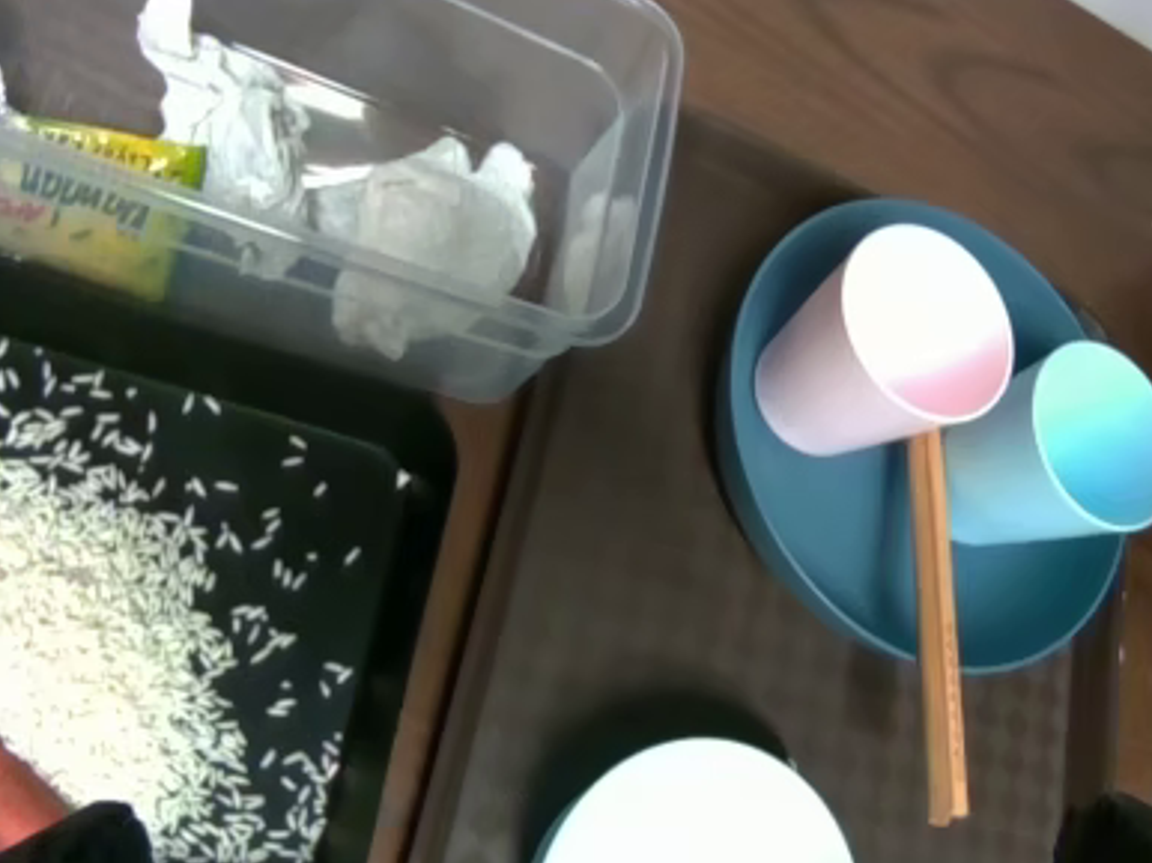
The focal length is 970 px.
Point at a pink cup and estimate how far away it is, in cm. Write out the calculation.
Position in the image: (887, 356)
Opposite edges: (811, 453), (977, 265)
Apparent span = √((977 - 811)² + (453 - 265)²) = 251 px
Physical span ≈ 9.5 cm
Depth = focal length × physical span / apparent span = 970 × 9.5 / 251 = 36.7 cm
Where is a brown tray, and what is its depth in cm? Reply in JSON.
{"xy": [643, 643], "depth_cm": 37.7}
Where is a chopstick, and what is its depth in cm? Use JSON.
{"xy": [947, 801], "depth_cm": 32.8}
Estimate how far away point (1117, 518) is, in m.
0.376
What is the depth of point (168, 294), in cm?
30.9
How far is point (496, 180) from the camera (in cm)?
38.1
